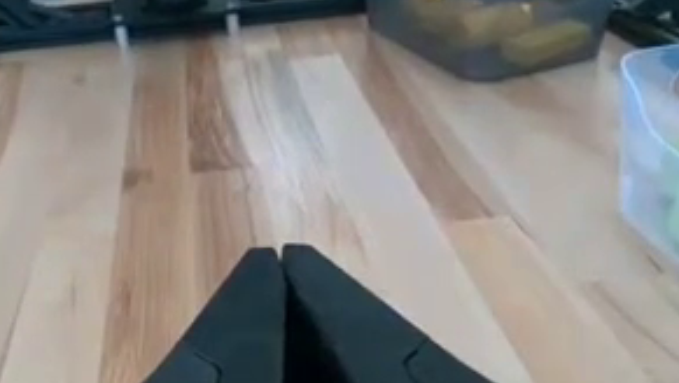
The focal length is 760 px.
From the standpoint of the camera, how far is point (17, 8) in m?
0.678

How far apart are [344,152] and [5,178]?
221 mm

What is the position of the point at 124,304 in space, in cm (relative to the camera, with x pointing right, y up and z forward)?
(-10.5, -5.6, 36.2)

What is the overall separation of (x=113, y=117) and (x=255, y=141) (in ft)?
0.396

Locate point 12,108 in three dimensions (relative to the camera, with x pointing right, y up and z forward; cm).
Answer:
(-26.0, 6.5, 56.8)

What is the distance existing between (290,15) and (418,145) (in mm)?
295

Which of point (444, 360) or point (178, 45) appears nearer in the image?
point (444, 360)

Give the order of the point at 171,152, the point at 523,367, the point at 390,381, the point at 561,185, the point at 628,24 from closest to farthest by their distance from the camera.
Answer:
the point at 390,381, the point at 523,367, the point at 561,185, the point at 171,152, the point at 628,24

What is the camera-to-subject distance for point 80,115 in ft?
1.810

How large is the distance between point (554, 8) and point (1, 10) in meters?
0.484

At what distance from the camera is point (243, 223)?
1.392 feet

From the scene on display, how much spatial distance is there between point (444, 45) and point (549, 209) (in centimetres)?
21.1

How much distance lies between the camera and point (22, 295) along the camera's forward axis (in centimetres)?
36.5

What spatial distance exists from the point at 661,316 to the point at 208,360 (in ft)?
1.072

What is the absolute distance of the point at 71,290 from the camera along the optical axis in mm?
370

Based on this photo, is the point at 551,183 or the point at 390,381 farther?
the point at 551,183

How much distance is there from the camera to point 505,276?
384 mm

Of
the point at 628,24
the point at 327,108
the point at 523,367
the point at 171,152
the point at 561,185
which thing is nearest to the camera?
the point at 523,367

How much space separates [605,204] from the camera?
1.446 ft

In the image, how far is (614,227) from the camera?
0.420 metres

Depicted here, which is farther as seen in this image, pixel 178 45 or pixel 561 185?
pixel 178 45

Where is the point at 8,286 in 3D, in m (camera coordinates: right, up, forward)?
(-0.171, -0.049, 0.371)

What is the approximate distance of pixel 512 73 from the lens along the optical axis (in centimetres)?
59.5
